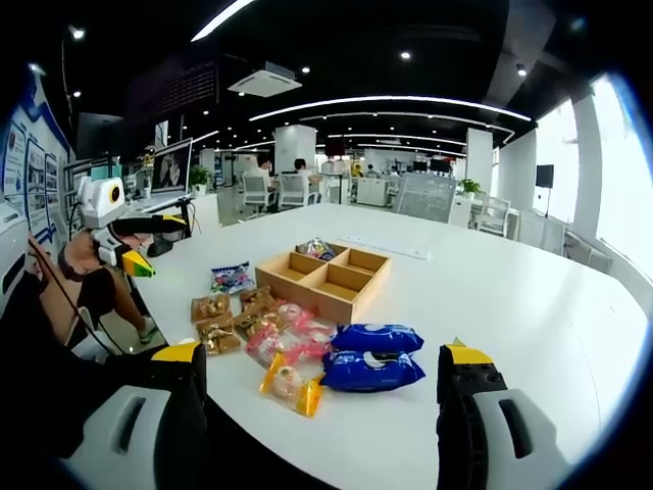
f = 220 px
Judging from the image, how far is the monitor at (168,166) from the surface at (417,343) (centimetres)?
Approx. 106.9 cm.
Judging from the image, how far is the surface at (143,227) from the surface at (269,254) (centimetres)?
Approx. 34.0 cm.
Judging from the image, how far is the surface at (151,342) from the surface at (238,167) (centimetres)?
Approx. 506.6 cm.
Judging from the image, how far is the surface at (365,418) from the surface at (282,373) (centimetres)?
Approx. 10.3 cm.
Give me the range from the camera to the surface at (365,418). Answer in centimetres.
Approx. 16.9 cm.
Depth to the monitor at (168,166), please. Answer in centimetres.
Approx. 73.2 cm.
